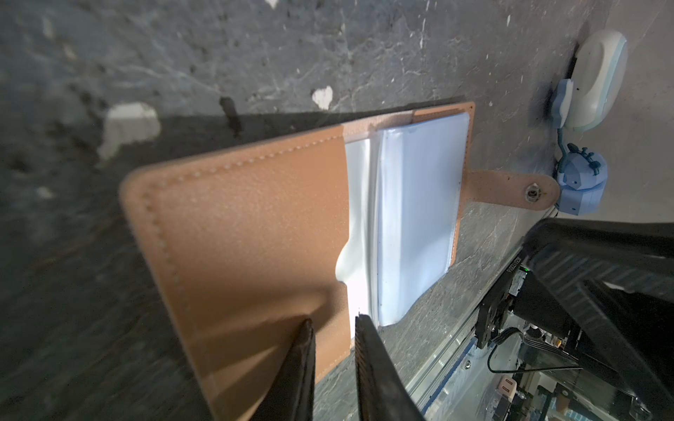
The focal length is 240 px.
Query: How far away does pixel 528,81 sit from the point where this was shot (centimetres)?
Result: It's roughly 20.1 centimetres from the lens.
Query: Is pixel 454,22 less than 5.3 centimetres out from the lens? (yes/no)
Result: no
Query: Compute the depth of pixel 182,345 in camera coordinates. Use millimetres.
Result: Maybe 66 millimetres.
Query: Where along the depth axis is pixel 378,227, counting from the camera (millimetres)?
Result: Approximately 103 millimetres.
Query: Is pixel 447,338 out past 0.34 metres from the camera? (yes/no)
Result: no
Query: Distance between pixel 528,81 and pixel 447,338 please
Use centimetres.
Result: I get 22.6 centimetres.
